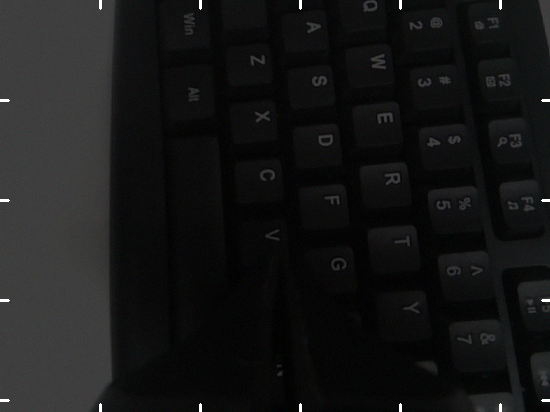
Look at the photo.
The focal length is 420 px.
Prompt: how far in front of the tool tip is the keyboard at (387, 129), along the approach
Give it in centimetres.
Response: 2.7

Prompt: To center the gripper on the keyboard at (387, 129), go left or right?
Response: right

